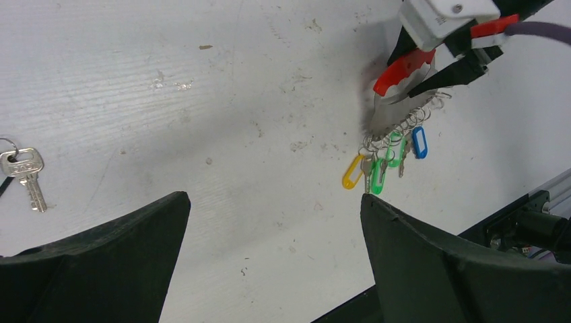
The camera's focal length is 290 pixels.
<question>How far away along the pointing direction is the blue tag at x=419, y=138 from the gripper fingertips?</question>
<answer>~0.20 m</answer>
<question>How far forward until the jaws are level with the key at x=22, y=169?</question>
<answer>~0.06 m</answer>
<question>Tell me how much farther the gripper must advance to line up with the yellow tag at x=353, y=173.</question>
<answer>~0.15 m</answer>
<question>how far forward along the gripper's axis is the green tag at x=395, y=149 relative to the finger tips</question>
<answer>~0.18 m</answer>
